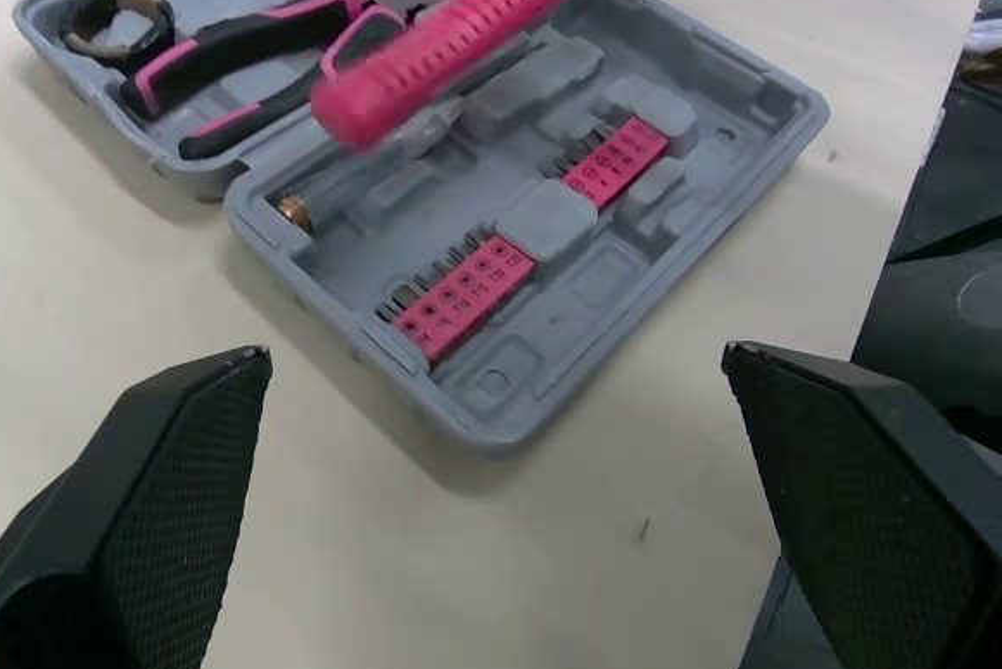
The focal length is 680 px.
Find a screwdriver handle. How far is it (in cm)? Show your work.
Location: (374, 95)
Edge pixels: (440, 5), (477, 59)
Size in pixels = √((477 − 440)² + (59 − 5)²) = 65 px
Actual size ≈ 1.8 cm
Distance = focal length × actual size ÷ size in pixels = 680 × 1.8 ÷ 65 = 18.8 cm
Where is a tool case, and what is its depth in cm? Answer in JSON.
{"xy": [615, 61], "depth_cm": 27.0}
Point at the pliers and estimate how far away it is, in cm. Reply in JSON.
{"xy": [342, 18], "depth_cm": 26.9}
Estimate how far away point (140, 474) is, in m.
0.064
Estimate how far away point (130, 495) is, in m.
0.062
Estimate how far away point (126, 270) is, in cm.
22.1
